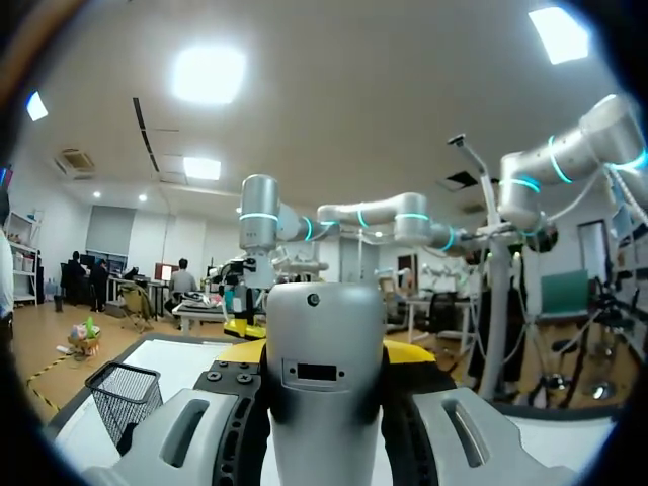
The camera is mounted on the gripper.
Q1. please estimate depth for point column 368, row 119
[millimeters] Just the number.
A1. 1922

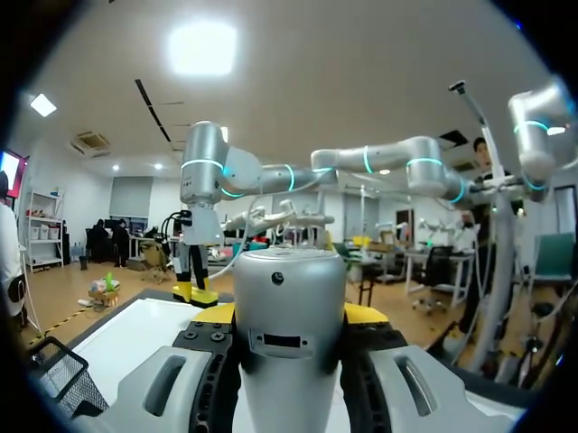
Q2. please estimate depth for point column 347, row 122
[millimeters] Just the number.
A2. 2421

